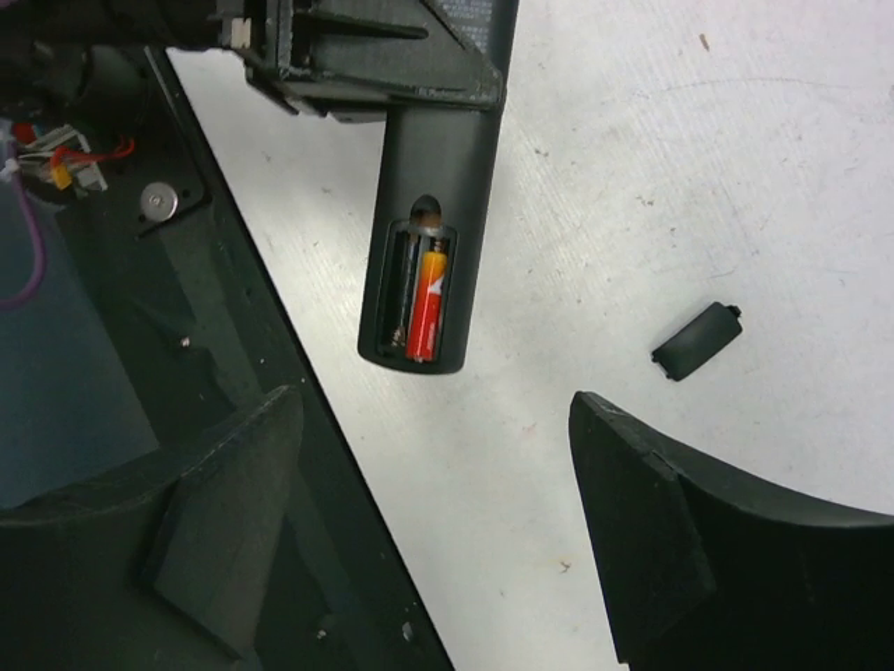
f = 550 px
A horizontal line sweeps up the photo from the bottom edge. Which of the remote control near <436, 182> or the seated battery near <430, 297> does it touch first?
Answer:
the seated battery
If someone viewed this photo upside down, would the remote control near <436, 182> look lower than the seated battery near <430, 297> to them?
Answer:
yes
